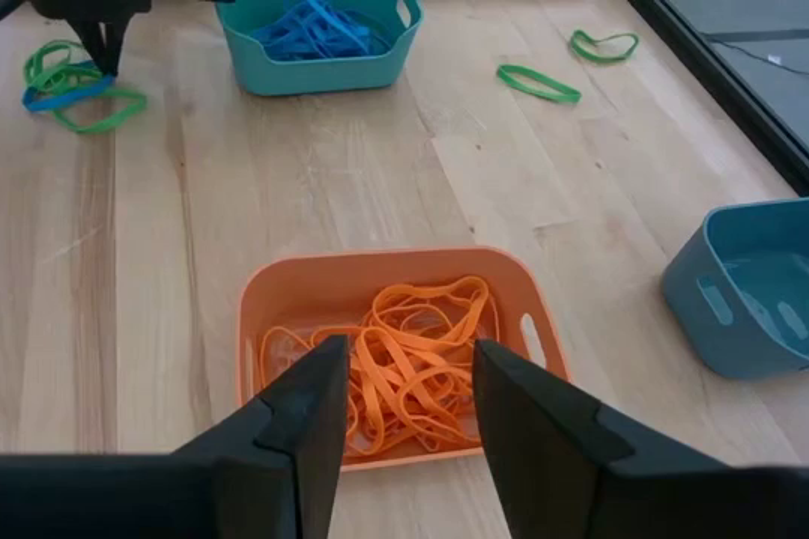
Which image half, left or right, should the arm drop a lid in so it shares a side with the dark teal basket at pixel (754, 277)?

right

Pushing the dark teal basket at pixel (754, 277) leftward: does that bring it nearer the image centre?

yes

